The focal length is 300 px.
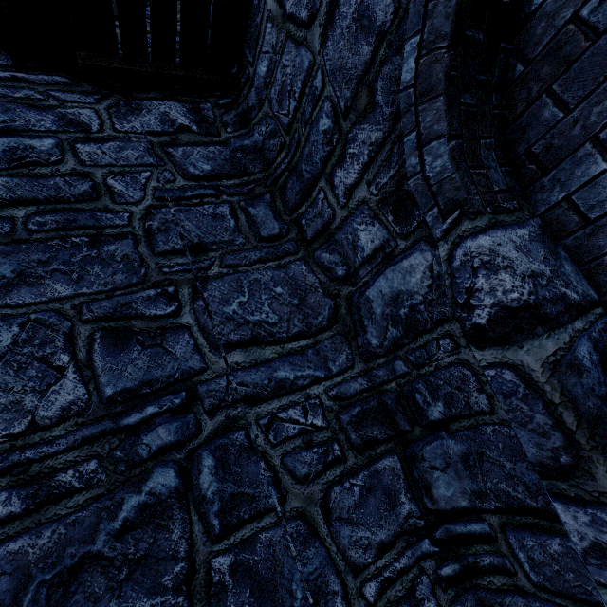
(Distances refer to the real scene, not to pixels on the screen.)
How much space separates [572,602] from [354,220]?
2812 millimetres

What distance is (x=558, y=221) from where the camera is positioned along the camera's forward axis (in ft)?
5.91

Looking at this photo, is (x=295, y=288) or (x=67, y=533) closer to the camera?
(x=67, y=533)

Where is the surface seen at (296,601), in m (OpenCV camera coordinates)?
(-0.05, 1.89, 1.93)

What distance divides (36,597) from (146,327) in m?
1.54

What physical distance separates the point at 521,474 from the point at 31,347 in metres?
3.21

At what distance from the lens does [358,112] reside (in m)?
2.25

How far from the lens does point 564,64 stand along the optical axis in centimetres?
162

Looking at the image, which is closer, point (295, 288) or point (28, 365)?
point (28, 365)

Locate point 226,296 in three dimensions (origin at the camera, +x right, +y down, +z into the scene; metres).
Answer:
(-0.68, -0.06, 2.66)

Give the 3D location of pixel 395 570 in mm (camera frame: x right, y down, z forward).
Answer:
(664, 1938, 2203)

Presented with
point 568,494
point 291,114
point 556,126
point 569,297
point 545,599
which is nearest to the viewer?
point 568,494

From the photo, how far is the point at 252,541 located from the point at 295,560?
32cm

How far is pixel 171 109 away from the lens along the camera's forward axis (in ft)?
11.2

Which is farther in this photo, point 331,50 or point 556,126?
point 331,50

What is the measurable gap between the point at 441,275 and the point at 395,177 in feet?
2.45

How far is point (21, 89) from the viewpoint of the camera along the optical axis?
283 cm

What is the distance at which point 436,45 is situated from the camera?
5.22 feet

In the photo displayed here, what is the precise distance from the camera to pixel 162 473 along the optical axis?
196cm

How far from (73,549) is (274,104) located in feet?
12.7

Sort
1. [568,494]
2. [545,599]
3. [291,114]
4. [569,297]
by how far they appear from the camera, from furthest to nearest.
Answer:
[291,114]
[545,599]
[569,297]
[568,494]

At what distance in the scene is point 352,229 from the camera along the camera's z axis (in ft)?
8.57

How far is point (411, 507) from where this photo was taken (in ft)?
7.84
